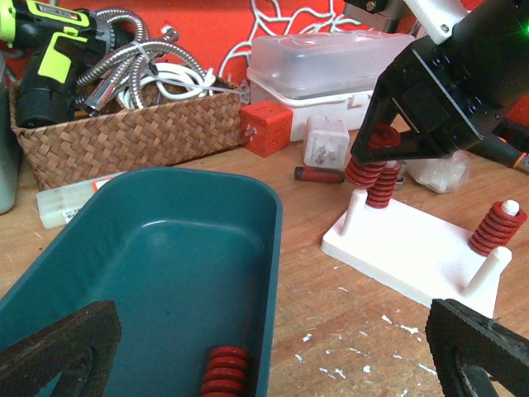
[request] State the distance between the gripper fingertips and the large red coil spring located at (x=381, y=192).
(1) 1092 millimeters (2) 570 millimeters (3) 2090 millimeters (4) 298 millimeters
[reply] (4) 298 millimeters
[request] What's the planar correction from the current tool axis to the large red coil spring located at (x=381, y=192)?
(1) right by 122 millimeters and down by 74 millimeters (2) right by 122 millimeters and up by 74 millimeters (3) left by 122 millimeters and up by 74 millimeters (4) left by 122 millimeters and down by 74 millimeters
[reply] (1) right by 122 millimeters and down by 74 millimeters
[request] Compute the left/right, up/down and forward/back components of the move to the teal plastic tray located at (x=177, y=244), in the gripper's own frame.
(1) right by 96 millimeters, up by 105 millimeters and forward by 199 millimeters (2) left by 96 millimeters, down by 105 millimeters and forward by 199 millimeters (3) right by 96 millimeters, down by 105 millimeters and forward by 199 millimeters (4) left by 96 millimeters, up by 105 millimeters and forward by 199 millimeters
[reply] (2) left by 96 millimeters, down by 105 millimeters and forward by 199 millimeters
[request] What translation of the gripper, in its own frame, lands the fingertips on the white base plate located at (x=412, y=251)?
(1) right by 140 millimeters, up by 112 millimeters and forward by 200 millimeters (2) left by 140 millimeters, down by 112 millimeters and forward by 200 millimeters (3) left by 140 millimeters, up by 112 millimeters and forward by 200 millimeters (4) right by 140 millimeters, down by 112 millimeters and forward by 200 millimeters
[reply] (4) right by 140 millimeters, down by 112 millimeters and forward by 200 millimeters
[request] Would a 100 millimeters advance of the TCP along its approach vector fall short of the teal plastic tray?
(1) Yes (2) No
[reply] (1) Yes
